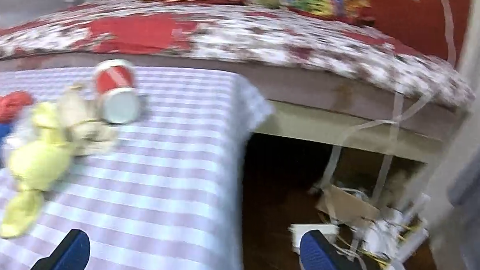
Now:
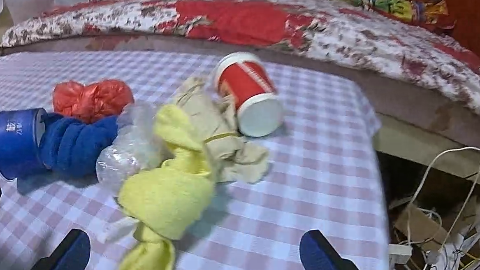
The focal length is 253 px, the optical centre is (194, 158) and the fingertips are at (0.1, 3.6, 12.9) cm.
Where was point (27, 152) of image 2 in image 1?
out of view
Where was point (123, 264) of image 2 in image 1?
[7, 207]
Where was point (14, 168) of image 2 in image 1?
out of view
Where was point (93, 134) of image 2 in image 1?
[2, 130]
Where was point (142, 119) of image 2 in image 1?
[29, 115]
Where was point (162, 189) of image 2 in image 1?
[29, 154]
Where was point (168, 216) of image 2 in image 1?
[33, 172]
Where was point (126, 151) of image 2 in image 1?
[16, 136]
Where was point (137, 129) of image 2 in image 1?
[25, 121]
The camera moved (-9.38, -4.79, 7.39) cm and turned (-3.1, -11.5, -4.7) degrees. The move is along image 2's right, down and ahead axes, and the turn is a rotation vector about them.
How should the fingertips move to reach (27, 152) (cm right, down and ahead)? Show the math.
Match in image 1: out of view, so can't triangulate
Depth ≈ 21.1 cm
Right of the camera ≈ -16.5 cm
Down from the camera ≈ -0.7 cm
Offset = (right, down, depth) - fingertips = (-16.5, -0.7, 21.1) - (0.1, 3.6, 12.9) = (-16.6, -4.3, 8.2) cm
Between the fingers? no
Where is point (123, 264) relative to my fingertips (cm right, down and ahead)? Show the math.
Match in image 1: (7, 207)
Lens distortion: noticeable, but triangulation still works here
Corrected for the turn = (7, 207) rotated by (3.1, 11.5, 4.7) degrees = (75, 177)
Disparity in y = 177 - 264 = -87 px
Pixels from centre = 177 - 158 = 19 px
Depth = (focal length * move down - pixels from centre * move ahead) / disparity = (253 * (-4.79) - 19 * 7.39) / (-87) = (-1211.87 - 140.41) / (-87) = -1352.28 / (-87) = 15.5 cm
Right of the camera ≈ -4.8 cm
Down from the camera ≈ 7.1 cm
Offset = (right, down, depth) - fingertips = (-4.8, 7.1, 15.5) - (0.1, 3.6, 12.9) = (-4.9, 3.5, 2.6) cm
Between the fingers? no
